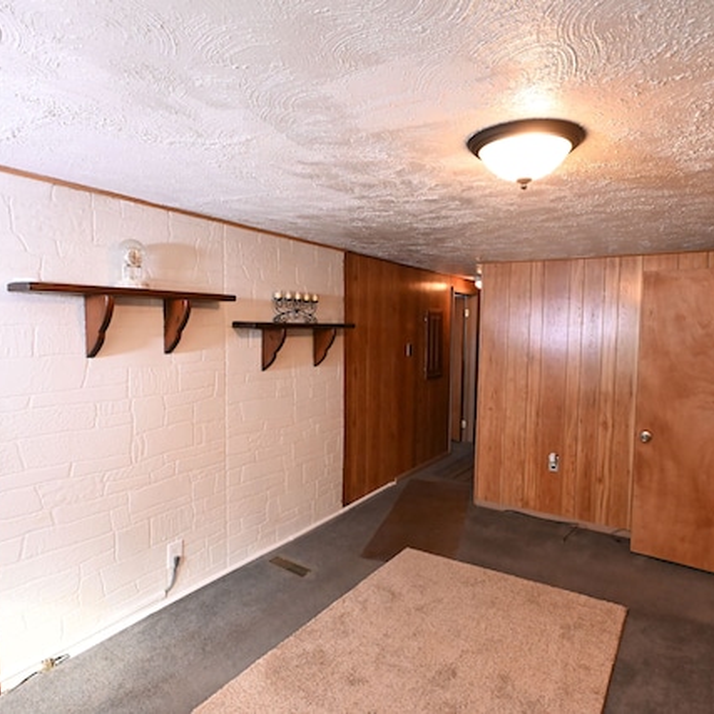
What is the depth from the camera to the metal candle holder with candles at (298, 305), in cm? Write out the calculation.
Opposite edges: (272, 300), (319, 300)
Physical size across the view ≈ 32.4 cm
Size in the image = 319 − 272 = 47 px
Focal length ≈ 490 px
Distance = focal length × physical size ÷ size in the image = 490 × 32.4 ÷ 47 = 337.8 cm
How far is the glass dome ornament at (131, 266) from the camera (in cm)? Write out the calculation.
Opposite edges: (132, 239), (132, 287)
Physical size across the view ≈ 23.5 cm
Size in the image = 287 − 239 = 48 px
Distance = focal length × physical size ÷ size in the image = 490 × 23.5 ÷ 48 = 239.9 cm
